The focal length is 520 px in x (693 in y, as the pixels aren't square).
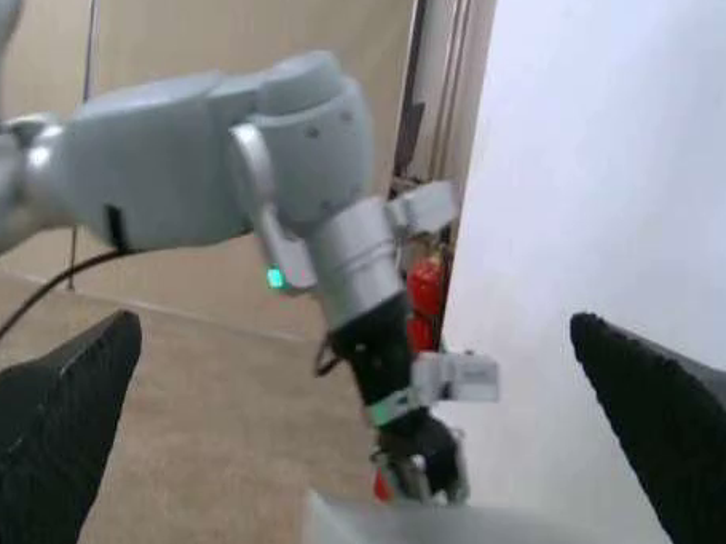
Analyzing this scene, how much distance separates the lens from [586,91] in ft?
2.691

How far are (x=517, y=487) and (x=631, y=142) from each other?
406mm

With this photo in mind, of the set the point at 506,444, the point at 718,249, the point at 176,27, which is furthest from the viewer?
the point at 176,27

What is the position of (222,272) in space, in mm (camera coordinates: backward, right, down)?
(-2317, -647, -1)

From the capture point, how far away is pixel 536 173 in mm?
904

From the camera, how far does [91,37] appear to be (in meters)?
2.175

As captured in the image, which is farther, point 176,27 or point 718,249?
point 176,27

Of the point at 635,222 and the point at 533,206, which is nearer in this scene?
the point at 635,222

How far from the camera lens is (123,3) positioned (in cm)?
218.5

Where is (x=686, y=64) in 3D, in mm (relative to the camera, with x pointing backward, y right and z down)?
(-673, 378, -182)

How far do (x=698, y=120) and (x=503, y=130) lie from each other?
392 millimetres

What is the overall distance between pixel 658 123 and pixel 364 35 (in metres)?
1.860

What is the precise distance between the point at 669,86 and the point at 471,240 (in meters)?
0.428

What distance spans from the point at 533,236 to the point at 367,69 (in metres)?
1.674

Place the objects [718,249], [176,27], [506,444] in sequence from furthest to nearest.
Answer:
[176,27], [506,444], [718,249]

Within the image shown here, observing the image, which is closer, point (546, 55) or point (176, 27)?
point (546, 55)

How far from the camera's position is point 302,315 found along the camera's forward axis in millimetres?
2421

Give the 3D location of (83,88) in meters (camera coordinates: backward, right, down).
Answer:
(-2.183, -1.232, -0.610)

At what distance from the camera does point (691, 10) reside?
26.67 inches

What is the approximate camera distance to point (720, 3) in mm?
644

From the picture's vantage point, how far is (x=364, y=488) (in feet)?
4.112

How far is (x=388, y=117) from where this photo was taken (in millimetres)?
2460

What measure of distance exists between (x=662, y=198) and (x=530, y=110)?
0.312 metres
